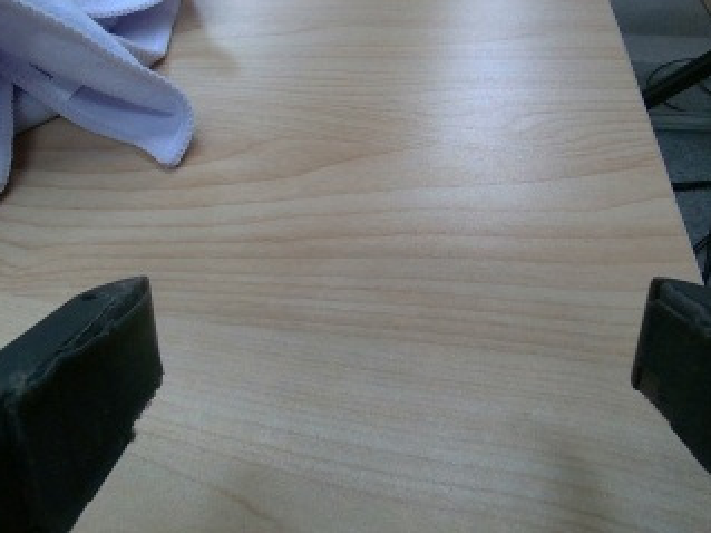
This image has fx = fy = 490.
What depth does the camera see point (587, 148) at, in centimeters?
17.6

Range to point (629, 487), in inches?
4.1

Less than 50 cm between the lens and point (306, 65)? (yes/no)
Yes

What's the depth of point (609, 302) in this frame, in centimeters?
13.4

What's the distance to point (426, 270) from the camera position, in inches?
5.7

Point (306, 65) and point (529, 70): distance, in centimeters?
10.1

